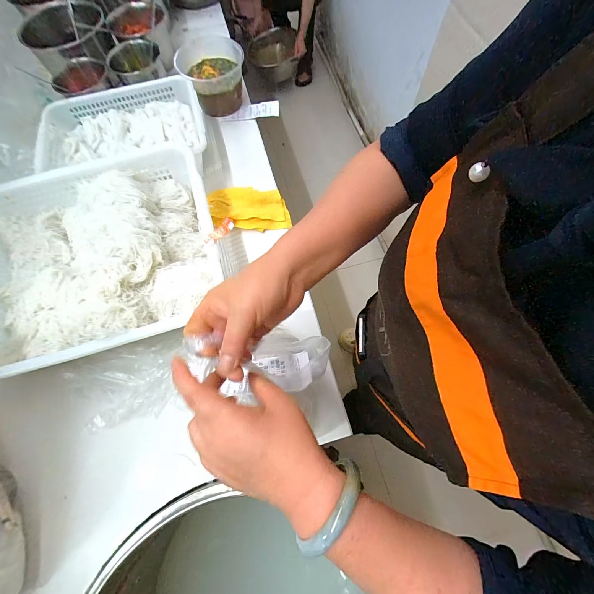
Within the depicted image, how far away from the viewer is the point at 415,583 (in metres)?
0.190

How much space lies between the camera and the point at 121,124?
666 millimetres

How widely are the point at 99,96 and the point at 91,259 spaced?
47.8cm

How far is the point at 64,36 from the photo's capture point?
32.26 inches

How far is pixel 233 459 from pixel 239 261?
17.79 inches

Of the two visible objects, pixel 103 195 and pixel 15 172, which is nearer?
pixel 103 195

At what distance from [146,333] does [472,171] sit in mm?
452

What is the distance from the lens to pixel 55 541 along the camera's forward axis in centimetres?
45.4

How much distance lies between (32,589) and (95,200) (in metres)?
0.647

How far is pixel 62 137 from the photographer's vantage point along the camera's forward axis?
642mm

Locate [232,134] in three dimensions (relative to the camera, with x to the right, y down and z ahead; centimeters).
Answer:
(-18.8, -47.7, 81.6)

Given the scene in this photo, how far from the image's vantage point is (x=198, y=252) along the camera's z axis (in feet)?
1.840

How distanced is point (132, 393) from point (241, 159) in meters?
0.753

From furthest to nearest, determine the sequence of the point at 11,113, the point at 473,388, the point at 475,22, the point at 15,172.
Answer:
the point at 15,172
the point at 11,113
the point at 475,22
the point at 473,388

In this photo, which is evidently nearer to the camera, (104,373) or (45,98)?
(104,373)

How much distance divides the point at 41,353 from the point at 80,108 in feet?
1.970

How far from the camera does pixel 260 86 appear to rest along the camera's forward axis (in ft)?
6.839

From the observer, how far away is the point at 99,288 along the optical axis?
439 mm

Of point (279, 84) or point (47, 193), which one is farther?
point (279, 84)

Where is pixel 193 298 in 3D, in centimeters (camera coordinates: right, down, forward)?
(-16.8, 0.2, 44.9)

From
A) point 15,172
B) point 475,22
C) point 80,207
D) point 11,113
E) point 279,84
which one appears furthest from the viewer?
point 279,84

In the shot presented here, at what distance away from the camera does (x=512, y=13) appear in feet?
1.205

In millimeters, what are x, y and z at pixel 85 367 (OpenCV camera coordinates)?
(-392, 131, 515)
